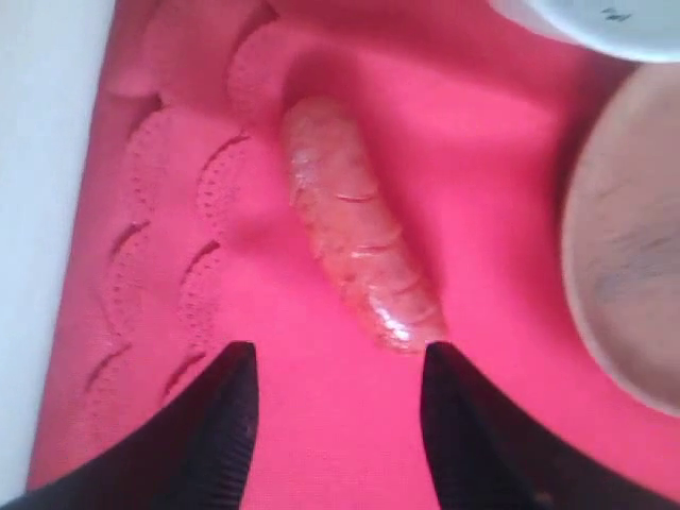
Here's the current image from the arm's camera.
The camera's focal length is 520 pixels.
the reddish sausage at [350, 256] along-axis offset from the fingertips - 4.8 centimeters.
sideways offset of the reddish sausage at [350, 256] from fingertips - 0.3 centimeters to the right.
tool-frame up/down offset to the reddish sausage at [350, 256] - 1.1 centimeters up.
